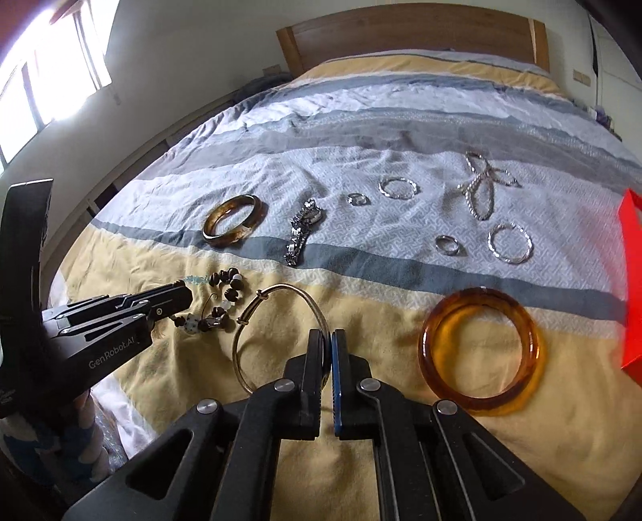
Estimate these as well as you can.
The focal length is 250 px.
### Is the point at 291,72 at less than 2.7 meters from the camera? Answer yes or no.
Yes

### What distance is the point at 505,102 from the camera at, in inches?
15.9 inches

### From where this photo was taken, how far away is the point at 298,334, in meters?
0.151 meters

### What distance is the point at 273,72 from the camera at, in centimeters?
147.8 centimeters

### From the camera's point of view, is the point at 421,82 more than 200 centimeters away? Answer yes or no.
No

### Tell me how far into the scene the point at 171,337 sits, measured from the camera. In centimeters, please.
17.2 centimeters

